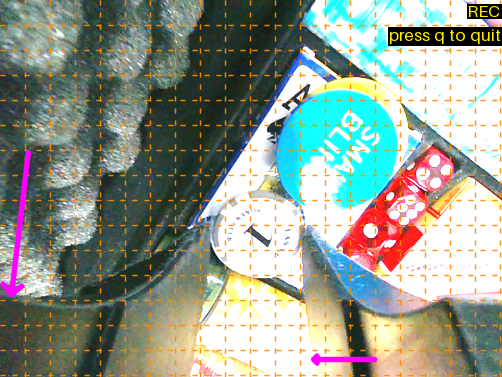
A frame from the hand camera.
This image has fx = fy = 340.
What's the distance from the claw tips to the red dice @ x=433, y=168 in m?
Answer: The red dice @ x=433, y=168 is 0.08 m away.
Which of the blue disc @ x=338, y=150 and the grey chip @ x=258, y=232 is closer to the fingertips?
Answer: The grey chip is the nearer one.
